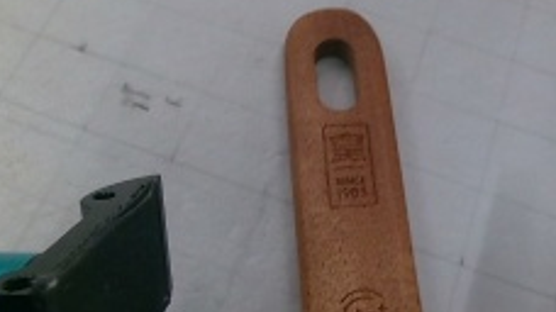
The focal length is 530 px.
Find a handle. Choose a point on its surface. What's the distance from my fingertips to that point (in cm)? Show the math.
Where the fingertips would meet: pixel (377, 212), depth ≈ 11.4 cm
Handle: pixel (362, 303), depth ≈ 10.9 cm
Forward = object depth - fingertip depth = 10.9 - 11.4 = -0.5 cm
Right of the fingertips ≈ -0.3 cm
Down from the fingertips ≈ 1.9 cm
Total distance = √(forward² + right² + down²) = √((-0.5)² + (-0.3)² + 1.9²) = 2.0 cm
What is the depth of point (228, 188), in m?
0.125
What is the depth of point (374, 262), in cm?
11.2
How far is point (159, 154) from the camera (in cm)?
12.7
